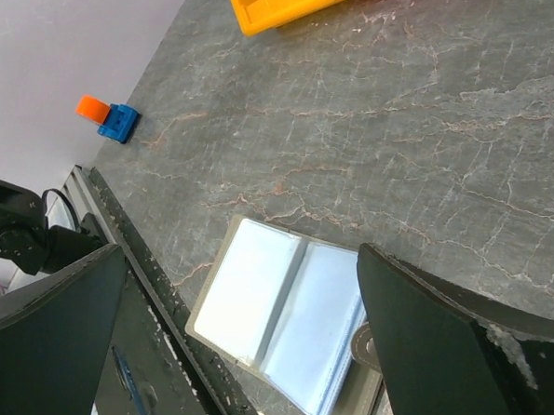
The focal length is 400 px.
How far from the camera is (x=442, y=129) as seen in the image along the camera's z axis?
0.258 meters

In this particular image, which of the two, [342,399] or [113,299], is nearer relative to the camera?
[113,299]

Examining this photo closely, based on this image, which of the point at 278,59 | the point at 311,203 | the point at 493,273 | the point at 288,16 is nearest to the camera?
the point at 493,273

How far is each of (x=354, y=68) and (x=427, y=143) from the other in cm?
10.7

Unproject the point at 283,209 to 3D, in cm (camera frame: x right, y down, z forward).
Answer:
(0.5, 0.2, 32.6)

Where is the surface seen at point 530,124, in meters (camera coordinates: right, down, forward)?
(0.135, -0.045, 0.225)

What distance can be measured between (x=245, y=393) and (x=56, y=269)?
313 millimetres

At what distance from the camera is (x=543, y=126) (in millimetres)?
221

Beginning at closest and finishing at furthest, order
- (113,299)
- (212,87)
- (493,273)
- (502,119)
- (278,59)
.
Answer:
(113,299) → (493,273) → (502,119) → (278,59) → (212,87)

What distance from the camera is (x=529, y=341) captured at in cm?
6.4

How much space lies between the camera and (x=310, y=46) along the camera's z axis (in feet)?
1.262

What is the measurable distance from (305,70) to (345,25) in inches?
1.99

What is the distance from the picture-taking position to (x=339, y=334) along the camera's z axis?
0.229m

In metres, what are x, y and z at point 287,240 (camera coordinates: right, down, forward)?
(0.007, 0.024, 0.292)

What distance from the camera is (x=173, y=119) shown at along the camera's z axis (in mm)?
532

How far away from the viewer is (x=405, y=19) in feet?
1.032

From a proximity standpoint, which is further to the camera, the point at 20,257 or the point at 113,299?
the point at 20,257

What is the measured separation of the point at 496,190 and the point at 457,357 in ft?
0.547

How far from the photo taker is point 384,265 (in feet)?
0.409

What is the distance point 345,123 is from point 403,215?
0.097 m

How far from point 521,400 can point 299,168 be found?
0.900ft

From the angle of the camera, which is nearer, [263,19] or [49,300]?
[49,300]

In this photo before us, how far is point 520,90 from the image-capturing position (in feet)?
0.773
